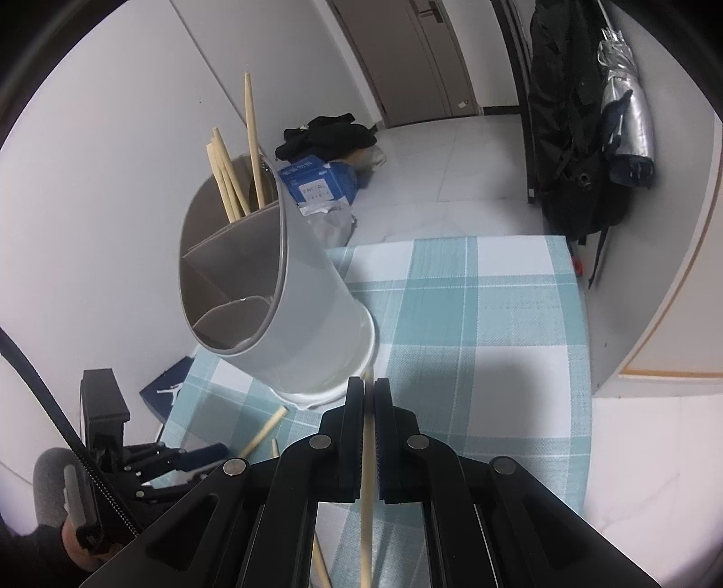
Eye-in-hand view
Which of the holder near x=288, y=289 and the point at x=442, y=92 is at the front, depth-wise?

the holder near x=288, y=289

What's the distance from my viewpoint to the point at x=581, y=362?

161 millimeters

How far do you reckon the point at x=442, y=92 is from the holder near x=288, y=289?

2465 millimeters

